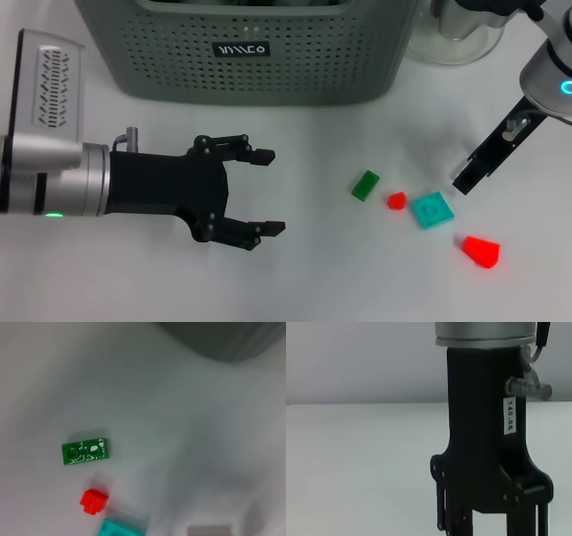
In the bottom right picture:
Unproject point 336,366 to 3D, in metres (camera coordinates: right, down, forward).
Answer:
(-0.117, -0.079, 0.826)

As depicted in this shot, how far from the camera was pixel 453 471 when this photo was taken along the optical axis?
351 mm

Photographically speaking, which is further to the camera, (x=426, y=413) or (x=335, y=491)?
(x=426, y=413)

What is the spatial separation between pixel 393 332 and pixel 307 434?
0.565ft

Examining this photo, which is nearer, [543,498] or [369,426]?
[543,498]

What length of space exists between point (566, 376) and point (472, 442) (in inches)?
19.75

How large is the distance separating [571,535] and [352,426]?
0.347m

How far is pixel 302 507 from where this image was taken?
0.552 meters

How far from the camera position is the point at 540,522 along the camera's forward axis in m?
0.348

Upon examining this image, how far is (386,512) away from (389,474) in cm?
7.7

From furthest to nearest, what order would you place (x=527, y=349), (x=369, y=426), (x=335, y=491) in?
(x=369, y=426) → (x=335, y=491) → (x=527, y=349)

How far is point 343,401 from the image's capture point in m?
0.840

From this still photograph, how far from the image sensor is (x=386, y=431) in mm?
719

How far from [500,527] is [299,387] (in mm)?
435

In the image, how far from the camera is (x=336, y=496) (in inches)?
22.29

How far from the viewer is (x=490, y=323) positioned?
30.1 cm

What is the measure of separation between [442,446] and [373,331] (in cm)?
21.9

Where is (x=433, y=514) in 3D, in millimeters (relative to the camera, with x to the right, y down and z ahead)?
(4, 70, 517)

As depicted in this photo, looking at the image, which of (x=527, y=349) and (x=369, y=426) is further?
(x=369, y=426)

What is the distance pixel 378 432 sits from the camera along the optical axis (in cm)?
71.8

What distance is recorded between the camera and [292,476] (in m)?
0.619

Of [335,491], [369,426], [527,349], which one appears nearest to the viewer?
[527,349]

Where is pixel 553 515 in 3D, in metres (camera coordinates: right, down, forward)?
(0.099, 0.069, 0.497)
